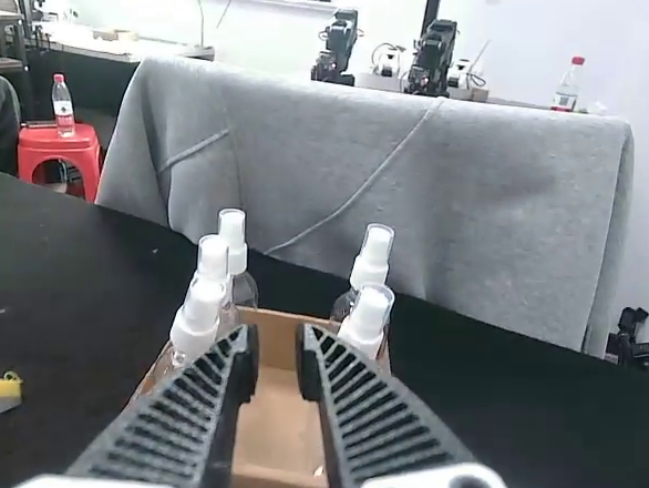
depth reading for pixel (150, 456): 8 centimeters
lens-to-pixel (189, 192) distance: 53 centimeters
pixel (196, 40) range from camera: 222 centimeters
